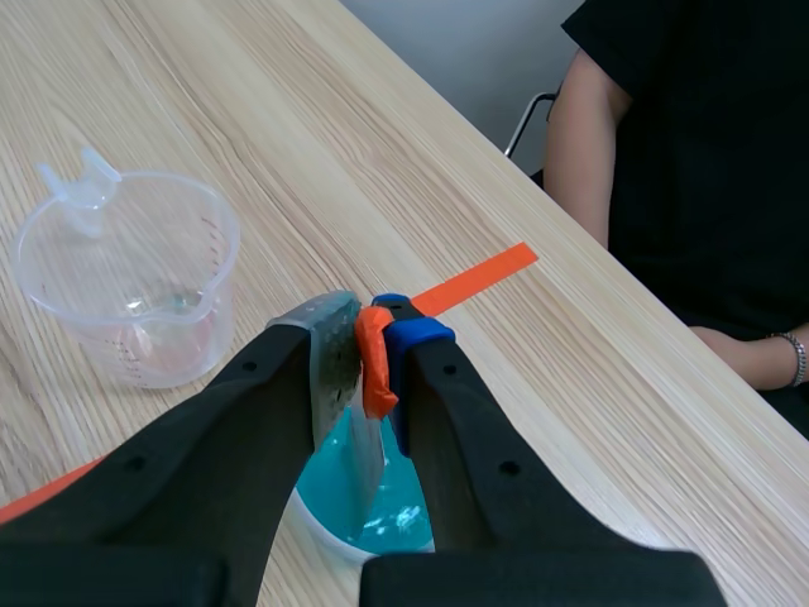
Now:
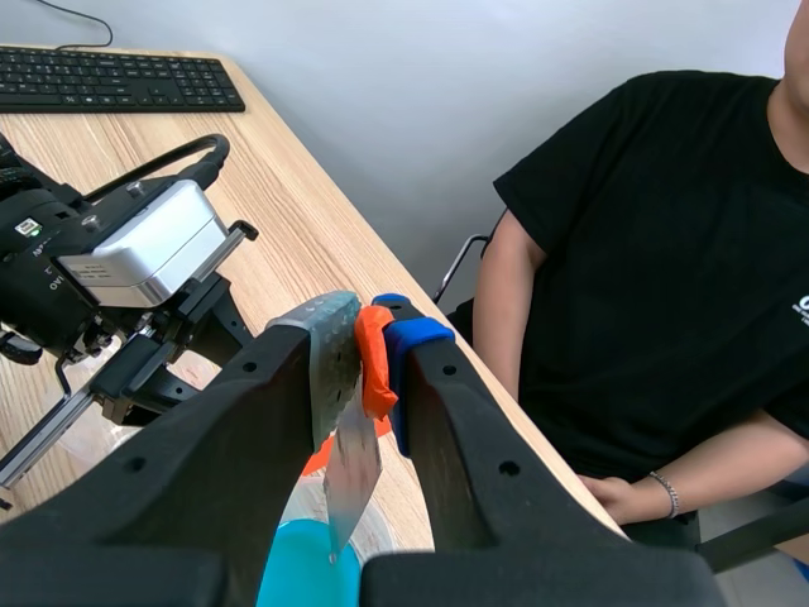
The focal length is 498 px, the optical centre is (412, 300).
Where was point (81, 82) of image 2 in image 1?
out of view
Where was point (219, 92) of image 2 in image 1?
out of view
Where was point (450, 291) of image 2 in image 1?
hidden
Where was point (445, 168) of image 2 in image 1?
[498, 18]
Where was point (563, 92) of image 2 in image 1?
out of view
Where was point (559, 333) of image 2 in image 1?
[656, 189]
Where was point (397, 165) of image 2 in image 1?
[440, 21]
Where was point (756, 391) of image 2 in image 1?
out of view
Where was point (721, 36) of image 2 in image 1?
out of view
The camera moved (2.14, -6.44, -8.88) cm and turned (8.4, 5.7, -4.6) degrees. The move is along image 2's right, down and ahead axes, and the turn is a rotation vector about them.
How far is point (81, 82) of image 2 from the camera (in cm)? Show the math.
Same point in image 1: out of view, so can't triangulate
Depth ≈ 59.3 cm
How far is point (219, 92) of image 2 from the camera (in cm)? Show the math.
Same point in image 1: out of view, so can't triangulate
Depth ≈ 68.2 cm
